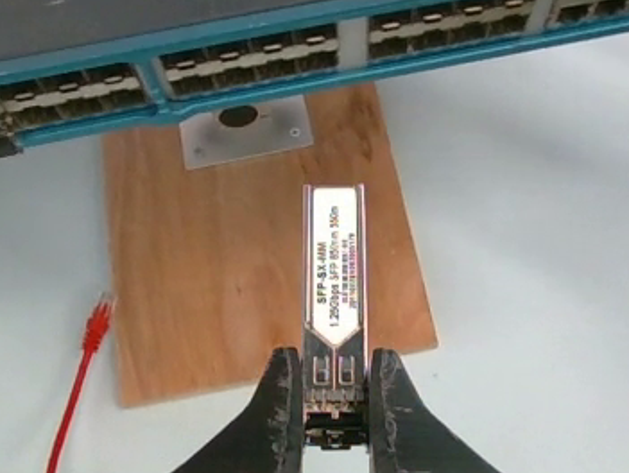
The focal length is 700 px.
The point at (439,38) and the point at (18,291) differ in depth, and the closer of them is the point at (439,38).
The actual distance between the point at (11,171) and the point at (439,38) is close to 0.42 m.
From where the picture was taken, the point at (104,267) is about 0.52 m away.
The range from the camera to the point at (508,275) is 0.50 m.
